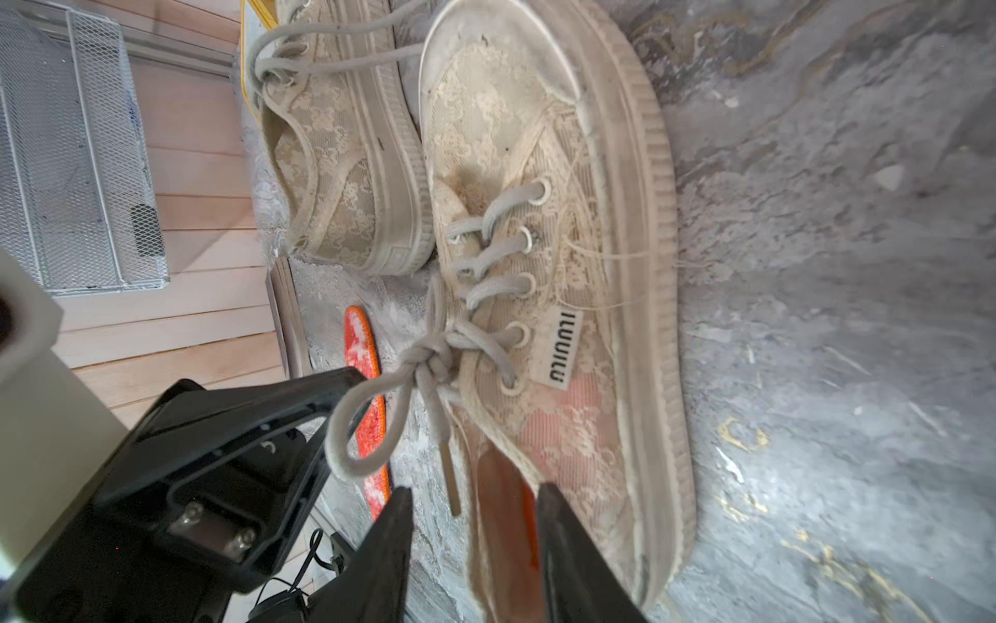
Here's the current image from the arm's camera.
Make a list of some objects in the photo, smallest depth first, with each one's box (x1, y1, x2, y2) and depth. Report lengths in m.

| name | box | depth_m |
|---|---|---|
| beige lace sneaker | [326, 0, 696, 621] | 0.116 |
| beige lace sneaker | [248, 0, 433, 275] | 0.205 |

